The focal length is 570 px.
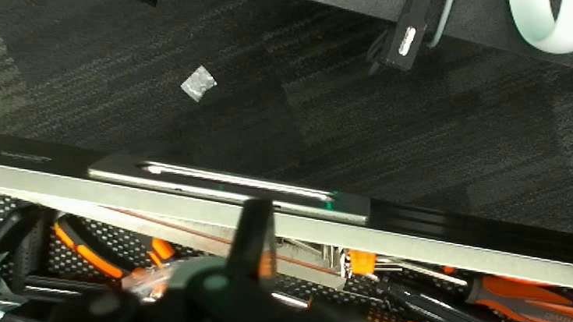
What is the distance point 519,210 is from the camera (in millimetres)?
1223

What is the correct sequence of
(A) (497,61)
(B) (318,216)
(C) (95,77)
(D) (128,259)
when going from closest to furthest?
1. (B) (318,216)
2. (D) (128,259)
3. (A) (497,61)
4. (C) (95,77)

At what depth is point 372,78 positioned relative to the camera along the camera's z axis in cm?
120.5

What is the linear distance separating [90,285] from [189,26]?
0.864 metres

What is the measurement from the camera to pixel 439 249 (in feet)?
1.264

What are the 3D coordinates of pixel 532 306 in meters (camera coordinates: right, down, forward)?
(0.189, 0.111, 0.414)

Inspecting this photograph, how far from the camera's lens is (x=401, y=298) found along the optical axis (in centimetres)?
43.1

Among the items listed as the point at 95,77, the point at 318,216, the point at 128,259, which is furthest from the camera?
the point at 95,77

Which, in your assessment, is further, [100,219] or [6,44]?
[6,44]

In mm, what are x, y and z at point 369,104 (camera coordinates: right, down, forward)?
(179, -122, 1220)

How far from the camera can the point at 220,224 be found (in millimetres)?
408

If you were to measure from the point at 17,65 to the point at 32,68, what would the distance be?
3.3 cm

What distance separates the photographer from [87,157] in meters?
0.467

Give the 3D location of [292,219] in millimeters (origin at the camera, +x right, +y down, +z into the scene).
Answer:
(5, 42, 404)

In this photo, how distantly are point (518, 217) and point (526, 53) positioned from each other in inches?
35.55

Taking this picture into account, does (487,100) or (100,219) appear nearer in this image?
(100,219)

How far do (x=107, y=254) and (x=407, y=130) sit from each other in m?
0.863

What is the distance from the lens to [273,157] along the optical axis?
4.226 feet

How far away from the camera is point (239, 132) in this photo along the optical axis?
1287 mm

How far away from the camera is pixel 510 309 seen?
0.422 meters

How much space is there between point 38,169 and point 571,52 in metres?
0.398

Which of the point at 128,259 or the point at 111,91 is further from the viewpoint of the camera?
the point at 111,91

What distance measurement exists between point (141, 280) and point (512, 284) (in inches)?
11.38
